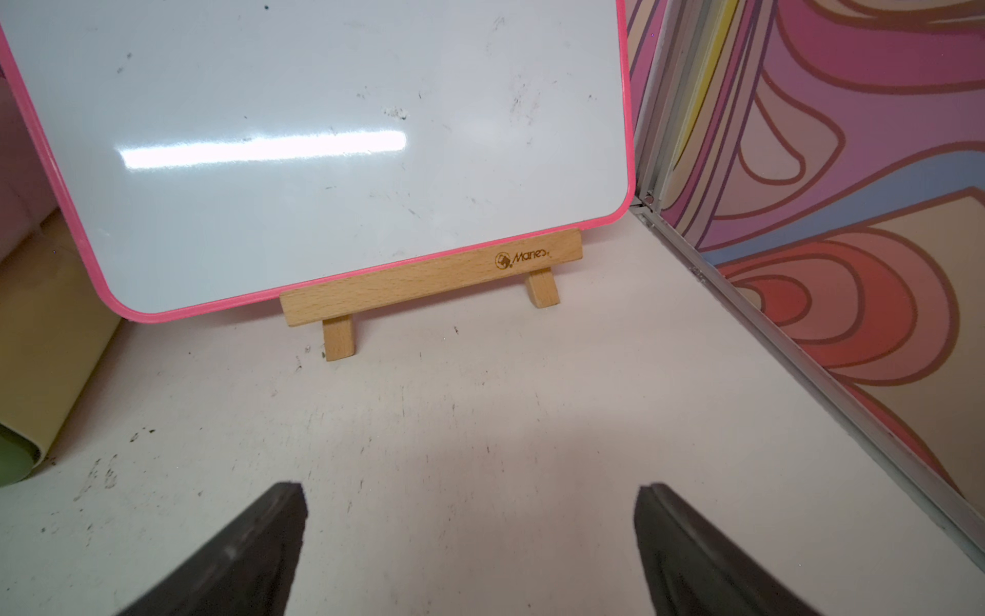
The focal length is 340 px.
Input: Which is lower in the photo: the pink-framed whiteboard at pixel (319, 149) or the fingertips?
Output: The fingertips
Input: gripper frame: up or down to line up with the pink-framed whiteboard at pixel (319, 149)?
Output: Up
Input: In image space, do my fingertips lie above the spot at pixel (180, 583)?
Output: Yep
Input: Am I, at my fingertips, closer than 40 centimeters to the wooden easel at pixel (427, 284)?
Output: Yep
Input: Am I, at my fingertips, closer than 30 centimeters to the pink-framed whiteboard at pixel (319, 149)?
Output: Yep
